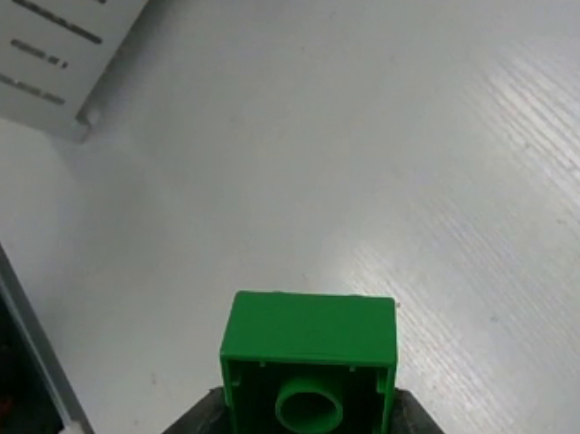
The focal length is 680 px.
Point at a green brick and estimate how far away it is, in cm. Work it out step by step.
Position in the image: (309, 358)
Edges: (224, 378), (394, 385)
Size in the image = sqrt((394 - 224)^2 + (385 - 378)^2) = 170 px
Real size ≈ 3.2 cm
Distance from the camera = focal length * real size / size in the image = 680 * 3.2 / 170 = 12.8 cm
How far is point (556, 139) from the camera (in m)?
0.38
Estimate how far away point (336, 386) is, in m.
0.13
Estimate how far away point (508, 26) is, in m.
0.41
